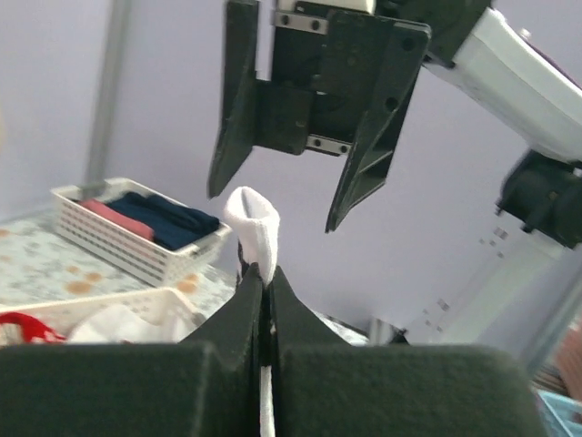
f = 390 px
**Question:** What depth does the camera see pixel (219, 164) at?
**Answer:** 23.7 centimeters

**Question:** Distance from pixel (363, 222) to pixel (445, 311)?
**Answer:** 35.9 centimeters

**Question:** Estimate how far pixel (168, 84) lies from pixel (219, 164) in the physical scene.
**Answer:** 69.5 centimeters

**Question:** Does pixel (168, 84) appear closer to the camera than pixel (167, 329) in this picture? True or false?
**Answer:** false

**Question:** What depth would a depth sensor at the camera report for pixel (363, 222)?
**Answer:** 80.7 centimeters

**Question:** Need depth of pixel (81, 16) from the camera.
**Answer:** 74.3 centimeters

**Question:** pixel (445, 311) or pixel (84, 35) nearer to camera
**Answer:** pixel (445, 311)

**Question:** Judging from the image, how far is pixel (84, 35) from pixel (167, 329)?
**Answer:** 62.2 centimeters

